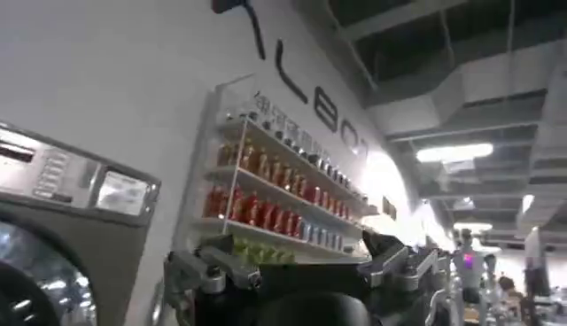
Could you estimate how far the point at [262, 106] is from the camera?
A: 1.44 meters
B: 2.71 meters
B
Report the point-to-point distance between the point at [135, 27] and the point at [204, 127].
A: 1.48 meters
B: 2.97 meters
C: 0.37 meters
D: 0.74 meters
D
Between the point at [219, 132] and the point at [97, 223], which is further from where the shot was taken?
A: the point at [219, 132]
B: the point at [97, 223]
A
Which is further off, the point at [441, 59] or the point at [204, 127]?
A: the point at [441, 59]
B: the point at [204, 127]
A
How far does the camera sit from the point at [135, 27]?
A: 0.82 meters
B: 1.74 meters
B
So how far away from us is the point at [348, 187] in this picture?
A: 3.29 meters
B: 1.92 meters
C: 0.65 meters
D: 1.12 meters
A
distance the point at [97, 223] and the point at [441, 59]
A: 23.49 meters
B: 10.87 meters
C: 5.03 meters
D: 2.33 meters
C
